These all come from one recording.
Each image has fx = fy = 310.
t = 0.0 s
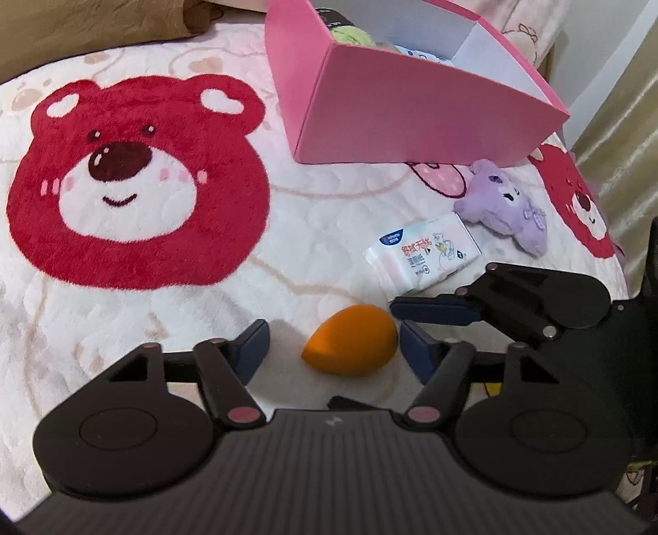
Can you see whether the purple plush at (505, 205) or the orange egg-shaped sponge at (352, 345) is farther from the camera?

The purple plush.

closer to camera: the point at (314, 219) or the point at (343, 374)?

The point at (343, 374).

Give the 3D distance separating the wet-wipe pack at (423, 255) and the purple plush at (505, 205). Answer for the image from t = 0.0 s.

4.0 in.

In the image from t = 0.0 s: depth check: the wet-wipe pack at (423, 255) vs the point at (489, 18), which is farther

The point at (489, 18).

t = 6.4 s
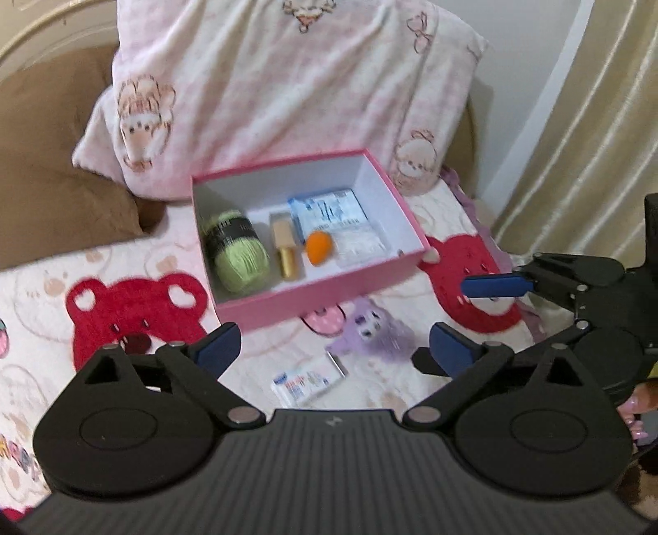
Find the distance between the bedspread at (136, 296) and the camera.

15.2 in.

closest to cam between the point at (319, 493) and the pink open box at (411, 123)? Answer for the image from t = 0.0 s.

The point at (319, 493).

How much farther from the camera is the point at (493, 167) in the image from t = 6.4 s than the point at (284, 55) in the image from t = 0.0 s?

29.7 in.

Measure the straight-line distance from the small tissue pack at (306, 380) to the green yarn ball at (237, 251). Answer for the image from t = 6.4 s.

7.5 in.

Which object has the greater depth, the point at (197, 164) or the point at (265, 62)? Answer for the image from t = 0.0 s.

The point at (265, 62).

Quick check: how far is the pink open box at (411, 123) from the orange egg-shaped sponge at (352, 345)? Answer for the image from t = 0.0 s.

6.6 in.

